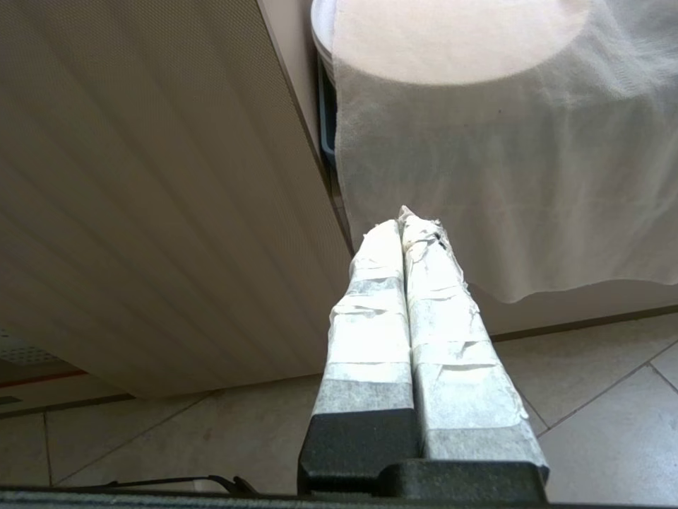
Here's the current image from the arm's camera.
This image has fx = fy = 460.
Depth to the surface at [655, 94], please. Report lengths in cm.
34.6 cm or so.
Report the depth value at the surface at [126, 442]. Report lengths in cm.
Somewhere near 78.1 cm.
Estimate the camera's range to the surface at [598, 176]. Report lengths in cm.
The depth is 40.0 cm.
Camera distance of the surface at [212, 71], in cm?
28.0 cm.
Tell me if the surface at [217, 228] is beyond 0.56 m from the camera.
nope
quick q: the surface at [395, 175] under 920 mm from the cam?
yep
